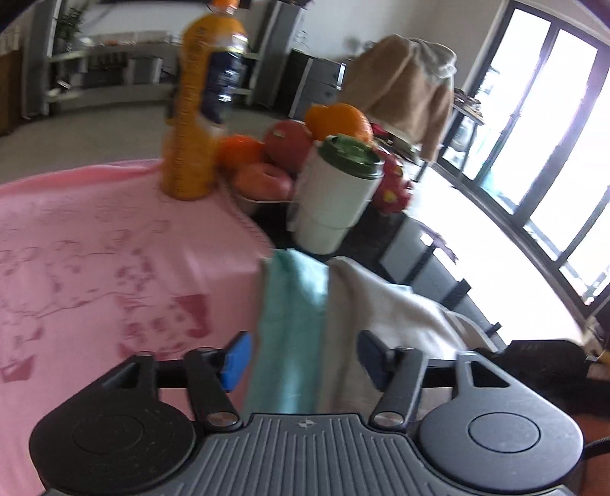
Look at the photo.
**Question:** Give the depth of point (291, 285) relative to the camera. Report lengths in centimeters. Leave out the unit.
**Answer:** 25.4

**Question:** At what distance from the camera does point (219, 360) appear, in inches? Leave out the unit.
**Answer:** 4.0

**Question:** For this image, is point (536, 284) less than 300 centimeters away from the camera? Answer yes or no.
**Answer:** yes

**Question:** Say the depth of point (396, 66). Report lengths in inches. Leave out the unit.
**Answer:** 43.5

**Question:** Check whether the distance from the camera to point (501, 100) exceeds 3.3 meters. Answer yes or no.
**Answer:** no

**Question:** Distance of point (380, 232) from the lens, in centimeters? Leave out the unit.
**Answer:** 49.9

